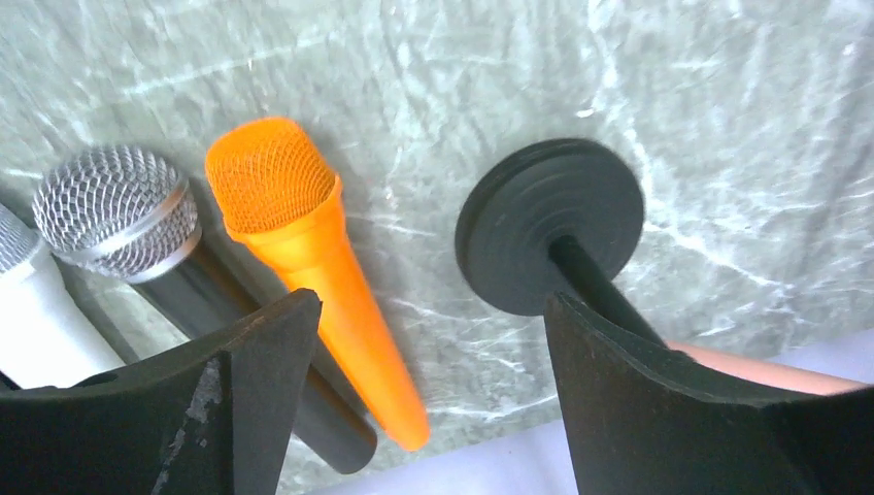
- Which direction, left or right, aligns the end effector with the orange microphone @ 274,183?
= left
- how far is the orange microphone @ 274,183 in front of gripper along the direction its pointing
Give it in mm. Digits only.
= 47
